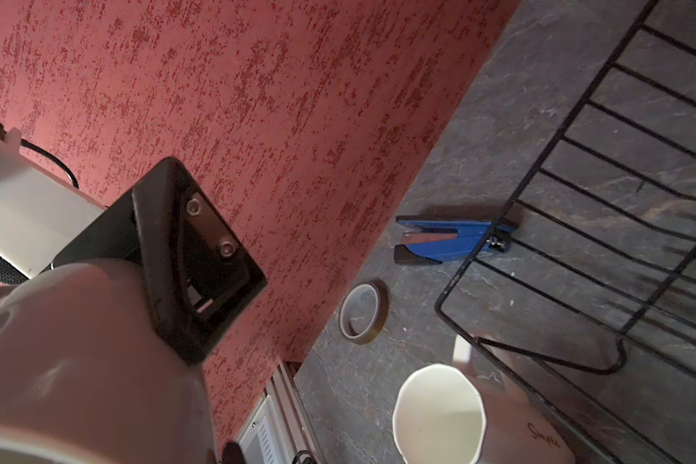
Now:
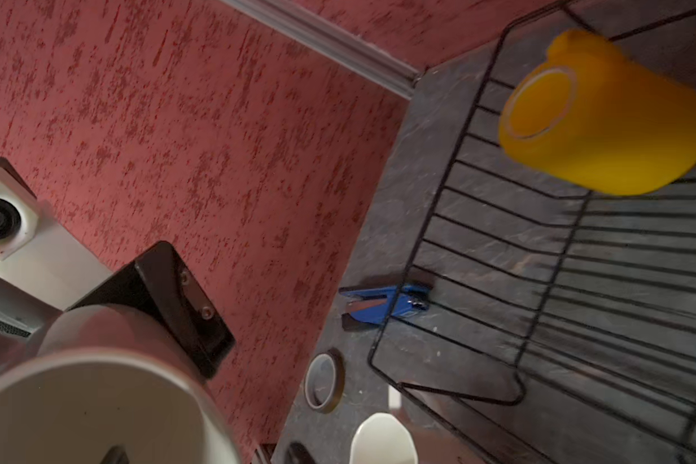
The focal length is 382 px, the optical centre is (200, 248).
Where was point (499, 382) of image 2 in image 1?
[588, 344]
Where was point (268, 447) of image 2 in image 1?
[292, 366]
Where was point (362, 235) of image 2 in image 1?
[433, 157]
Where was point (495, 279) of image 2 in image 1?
[611, 226]
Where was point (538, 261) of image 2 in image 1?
[685, 210]
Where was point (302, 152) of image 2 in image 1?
[376, 49]
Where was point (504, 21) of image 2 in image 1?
out of view
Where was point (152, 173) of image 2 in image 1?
[196, 63]
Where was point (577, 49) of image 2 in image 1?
out of view
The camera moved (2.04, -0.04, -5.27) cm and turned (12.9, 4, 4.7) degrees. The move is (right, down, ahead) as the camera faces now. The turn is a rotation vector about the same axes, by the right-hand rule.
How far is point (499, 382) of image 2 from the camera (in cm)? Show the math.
Same point in image 1: (588, 344)
Lens distortion: small, but non-square pixels can throw off triangulation
Depth by eye ≈ 37.1 cm
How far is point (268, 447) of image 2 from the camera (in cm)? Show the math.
Same point in image 1: (292, 366)
Lens distortion: small, but non-square pixels can throw off triangulation
Depth by eye ≈ 77.4 cm
